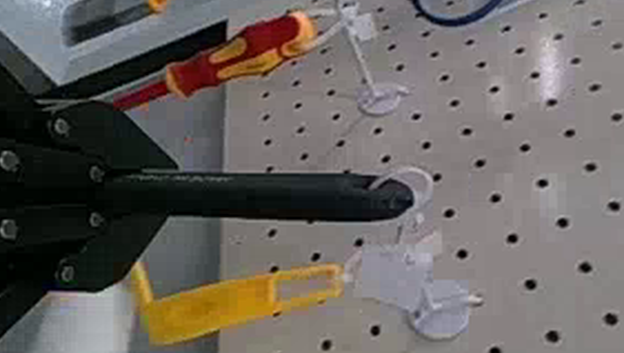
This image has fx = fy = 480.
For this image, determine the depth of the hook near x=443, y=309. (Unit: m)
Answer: 0.247 m.
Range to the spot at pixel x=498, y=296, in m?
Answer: 0.241 m.
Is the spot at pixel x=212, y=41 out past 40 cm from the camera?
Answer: Yes.
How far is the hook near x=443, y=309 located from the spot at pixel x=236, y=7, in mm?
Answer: 401 mm.
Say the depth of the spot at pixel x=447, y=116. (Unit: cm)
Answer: 32.8 cm.
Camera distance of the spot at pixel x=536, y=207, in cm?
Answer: 26.1 cm.
